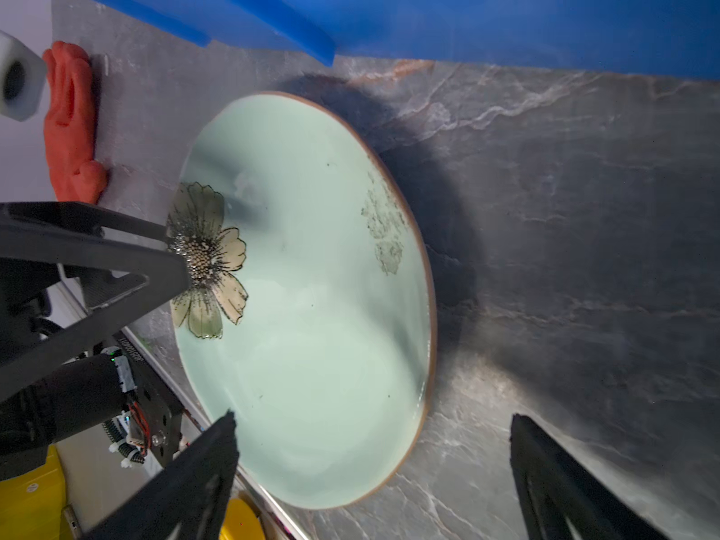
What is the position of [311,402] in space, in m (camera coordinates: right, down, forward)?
(-0.026, 0.068, 0.170)

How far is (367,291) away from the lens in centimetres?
13.9

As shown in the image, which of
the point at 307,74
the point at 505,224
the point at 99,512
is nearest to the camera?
the point at 505,224

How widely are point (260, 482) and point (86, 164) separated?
0.32 metres

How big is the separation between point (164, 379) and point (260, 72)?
0.27 metres

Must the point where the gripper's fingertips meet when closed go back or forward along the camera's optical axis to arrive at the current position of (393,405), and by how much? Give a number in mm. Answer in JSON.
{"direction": "forward", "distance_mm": 35}

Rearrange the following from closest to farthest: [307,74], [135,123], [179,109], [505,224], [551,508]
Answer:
1. [551,508]
2. [505,224]
3. [307,74]
4. [179,109]
5. [135,123]

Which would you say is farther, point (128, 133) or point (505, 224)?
point (128, 133)

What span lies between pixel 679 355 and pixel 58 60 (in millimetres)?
506

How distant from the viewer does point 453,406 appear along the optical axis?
0.13 metres

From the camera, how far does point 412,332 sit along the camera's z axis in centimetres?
12.0

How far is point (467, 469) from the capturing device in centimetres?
13.2

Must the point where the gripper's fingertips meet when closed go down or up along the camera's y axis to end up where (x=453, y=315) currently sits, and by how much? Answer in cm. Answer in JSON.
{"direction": "up", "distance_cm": 3.0}

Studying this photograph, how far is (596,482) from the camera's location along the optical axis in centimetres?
6.4

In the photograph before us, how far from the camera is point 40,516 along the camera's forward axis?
1.767 ft

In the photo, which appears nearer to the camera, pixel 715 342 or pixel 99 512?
pixel 715 342

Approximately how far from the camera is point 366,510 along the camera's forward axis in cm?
17.0

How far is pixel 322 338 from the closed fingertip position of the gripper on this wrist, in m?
0.07

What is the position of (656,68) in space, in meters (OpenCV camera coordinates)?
(0.082, -0.052, 0.078)

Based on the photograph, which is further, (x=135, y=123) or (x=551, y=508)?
(x=135, y=123)

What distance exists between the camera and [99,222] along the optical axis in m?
0.20

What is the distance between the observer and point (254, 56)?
0.576ft

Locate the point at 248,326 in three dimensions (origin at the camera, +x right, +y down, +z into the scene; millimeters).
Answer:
(-70, 34, 197)

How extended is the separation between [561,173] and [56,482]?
2.657 feet

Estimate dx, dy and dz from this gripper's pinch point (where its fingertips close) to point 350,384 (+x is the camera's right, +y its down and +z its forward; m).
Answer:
(-0.008, 0.005, 0.056)

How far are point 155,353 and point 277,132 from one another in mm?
263

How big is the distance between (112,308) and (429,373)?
129 mm
